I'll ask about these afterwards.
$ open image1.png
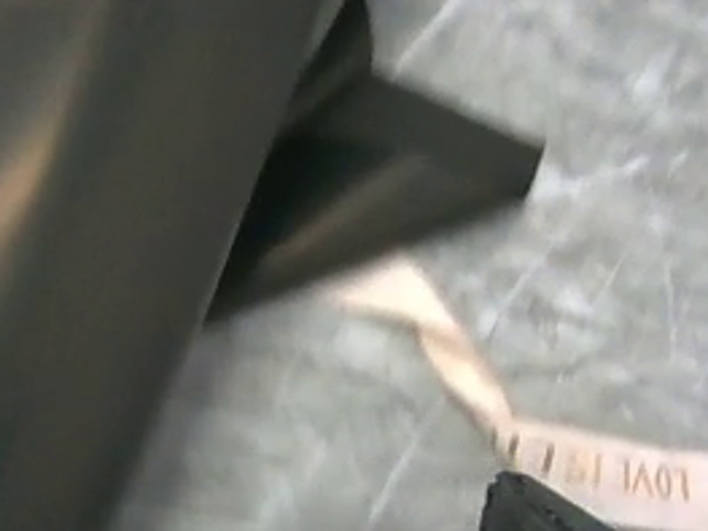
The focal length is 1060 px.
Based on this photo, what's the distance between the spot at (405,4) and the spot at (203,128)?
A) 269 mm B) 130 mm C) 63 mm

B)

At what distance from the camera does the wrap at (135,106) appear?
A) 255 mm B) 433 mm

A)

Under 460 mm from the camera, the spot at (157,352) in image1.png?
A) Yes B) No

A)

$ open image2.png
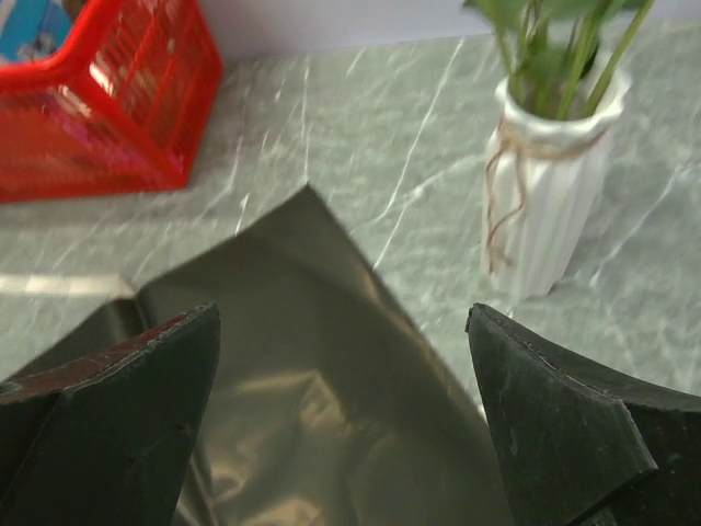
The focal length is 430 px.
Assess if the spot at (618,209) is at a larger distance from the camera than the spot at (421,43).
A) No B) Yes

A)

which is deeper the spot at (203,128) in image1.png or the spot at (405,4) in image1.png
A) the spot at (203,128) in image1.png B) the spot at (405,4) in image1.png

B)

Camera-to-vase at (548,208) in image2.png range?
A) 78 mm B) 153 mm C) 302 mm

C)

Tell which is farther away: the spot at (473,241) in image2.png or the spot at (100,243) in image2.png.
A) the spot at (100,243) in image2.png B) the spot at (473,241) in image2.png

A)

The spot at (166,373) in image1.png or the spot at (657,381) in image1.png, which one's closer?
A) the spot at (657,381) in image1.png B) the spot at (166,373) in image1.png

B)

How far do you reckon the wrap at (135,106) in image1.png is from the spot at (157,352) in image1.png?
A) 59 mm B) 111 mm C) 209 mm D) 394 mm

A)

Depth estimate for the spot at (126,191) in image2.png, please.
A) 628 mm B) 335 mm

A)

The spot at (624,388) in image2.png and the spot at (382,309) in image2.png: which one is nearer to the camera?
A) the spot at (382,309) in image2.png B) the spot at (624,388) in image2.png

B)

